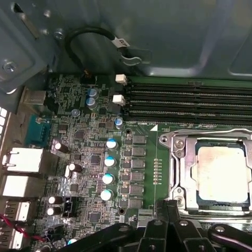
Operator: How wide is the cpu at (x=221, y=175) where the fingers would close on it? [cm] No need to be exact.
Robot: 5 cm
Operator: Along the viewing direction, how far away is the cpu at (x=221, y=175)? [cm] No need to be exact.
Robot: 17 cm
